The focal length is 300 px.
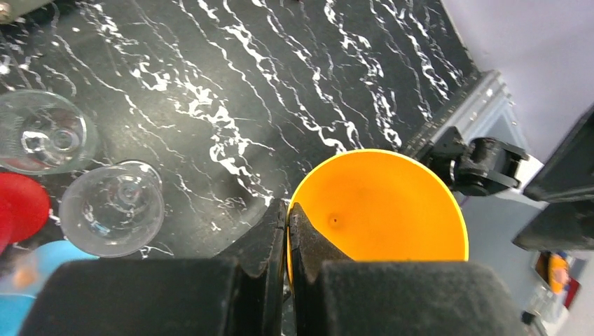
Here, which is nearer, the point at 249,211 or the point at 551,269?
the point at 249,211

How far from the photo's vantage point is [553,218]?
9.11 inches

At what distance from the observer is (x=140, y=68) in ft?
1.201

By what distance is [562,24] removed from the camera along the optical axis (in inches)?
20.53

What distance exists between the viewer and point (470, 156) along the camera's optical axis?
1.531 ft

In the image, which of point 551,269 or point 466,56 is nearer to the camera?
point 466,56

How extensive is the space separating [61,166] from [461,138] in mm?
644

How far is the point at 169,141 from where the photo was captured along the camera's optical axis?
1.249 ft

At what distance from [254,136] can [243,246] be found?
35.0 cm

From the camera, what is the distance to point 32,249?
0.323 meters

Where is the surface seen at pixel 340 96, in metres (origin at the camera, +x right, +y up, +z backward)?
(0.080, 0.121, -0.490)

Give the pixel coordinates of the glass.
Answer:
(382,206)

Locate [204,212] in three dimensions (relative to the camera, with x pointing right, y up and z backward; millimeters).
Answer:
(-116, -55, -400)

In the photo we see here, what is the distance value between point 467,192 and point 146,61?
1.683 ft

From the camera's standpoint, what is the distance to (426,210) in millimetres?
148

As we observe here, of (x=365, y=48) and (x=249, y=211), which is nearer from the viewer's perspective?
(x=249, y=211)

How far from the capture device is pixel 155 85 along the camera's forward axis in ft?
1.226

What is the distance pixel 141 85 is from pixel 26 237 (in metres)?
0.207
